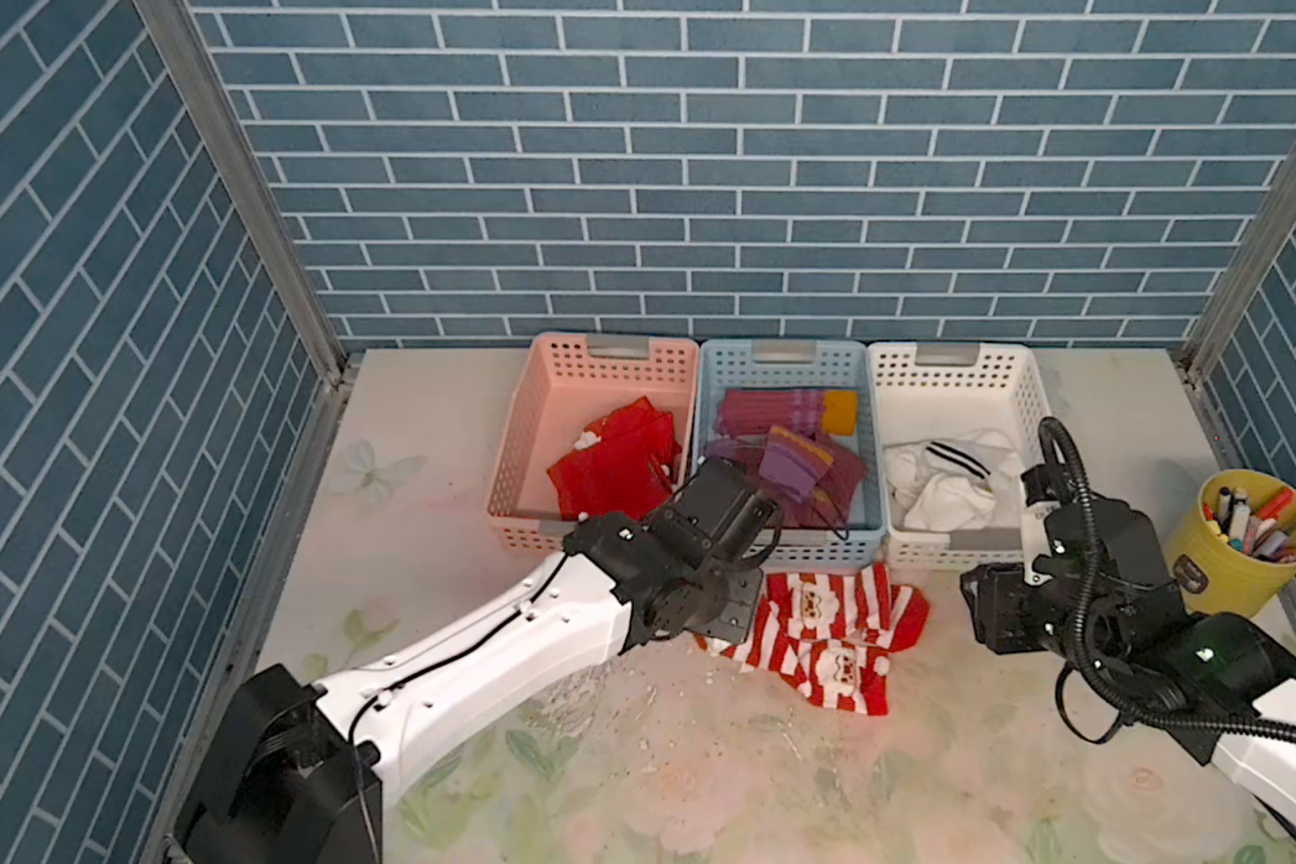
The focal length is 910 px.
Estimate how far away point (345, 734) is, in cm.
44.6
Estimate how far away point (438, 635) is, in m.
0.504
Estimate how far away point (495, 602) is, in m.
0.531
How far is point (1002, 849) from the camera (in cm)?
84.0
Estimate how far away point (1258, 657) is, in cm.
54.8
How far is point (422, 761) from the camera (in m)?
0.466
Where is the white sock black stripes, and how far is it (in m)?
(956, 490), 1.005 m
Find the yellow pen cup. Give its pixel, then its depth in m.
(1253, 532), 0.924 m
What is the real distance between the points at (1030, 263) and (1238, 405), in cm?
34.2
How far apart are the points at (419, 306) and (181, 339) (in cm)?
31.6
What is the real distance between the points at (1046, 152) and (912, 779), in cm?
69.3
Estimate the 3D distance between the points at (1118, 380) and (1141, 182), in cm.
28.6
